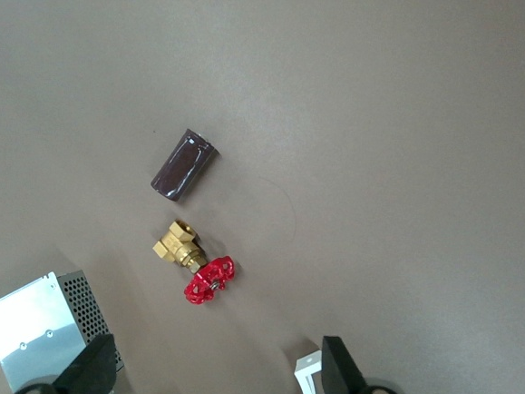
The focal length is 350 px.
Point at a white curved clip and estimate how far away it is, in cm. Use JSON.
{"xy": [308, 365], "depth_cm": 30.0}
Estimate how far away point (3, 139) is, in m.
0.371
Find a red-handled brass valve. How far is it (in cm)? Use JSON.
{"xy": [178, 247], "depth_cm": 31.6}
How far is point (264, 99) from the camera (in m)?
0.318
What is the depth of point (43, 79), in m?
0.359
